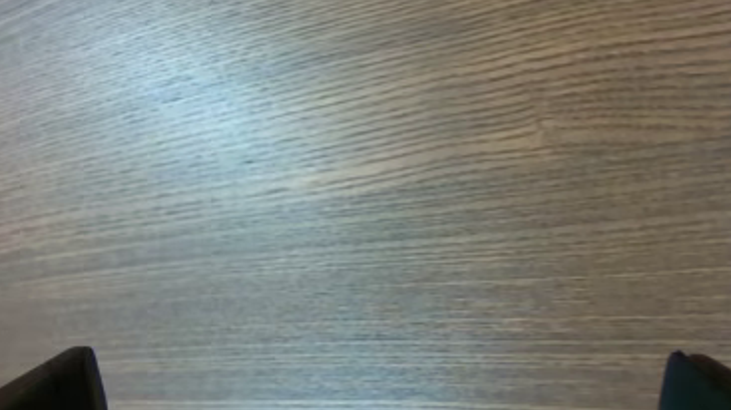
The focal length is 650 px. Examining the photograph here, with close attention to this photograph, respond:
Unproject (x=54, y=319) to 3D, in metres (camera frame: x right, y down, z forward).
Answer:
(-0.151, 0.055, 0.328)

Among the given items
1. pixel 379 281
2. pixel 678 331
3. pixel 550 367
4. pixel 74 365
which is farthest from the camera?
pixel 379 281

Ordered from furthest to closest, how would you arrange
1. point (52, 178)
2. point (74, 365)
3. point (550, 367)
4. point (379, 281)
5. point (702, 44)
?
point (52, 178) → point (379, 281) → point (550, 367) → point (702, 44) → point (74, 365)

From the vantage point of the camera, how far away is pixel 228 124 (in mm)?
267

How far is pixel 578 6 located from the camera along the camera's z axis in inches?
8.06

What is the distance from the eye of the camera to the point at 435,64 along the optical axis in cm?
22.8

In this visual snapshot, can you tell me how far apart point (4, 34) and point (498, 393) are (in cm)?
27.4

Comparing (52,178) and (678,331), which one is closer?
(678,331)

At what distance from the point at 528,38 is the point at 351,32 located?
0.066m

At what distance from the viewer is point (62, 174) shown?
1.013 feet

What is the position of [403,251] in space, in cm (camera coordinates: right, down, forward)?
(1.5, 1.7, 24.7)

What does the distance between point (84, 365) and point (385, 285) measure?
16.7cm

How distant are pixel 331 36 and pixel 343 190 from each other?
5.9 centimetres

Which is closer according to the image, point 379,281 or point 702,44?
point 702,44

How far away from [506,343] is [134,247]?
6.69 inches

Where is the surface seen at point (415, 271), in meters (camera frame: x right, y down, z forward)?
(0.019, 0.025, 0.247)

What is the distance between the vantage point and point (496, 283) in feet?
0.771

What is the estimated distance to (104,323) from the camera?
1.034ft

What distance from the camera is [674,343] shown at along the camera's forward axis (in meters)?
0.215

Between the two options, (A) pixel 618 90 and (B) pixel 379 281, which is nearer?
(A) pixel 618 90

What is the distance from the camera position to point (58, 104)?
0.301m

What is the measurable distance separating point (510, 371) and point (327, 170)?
101 mm

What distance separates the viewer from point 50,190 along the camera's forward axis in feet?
1.028
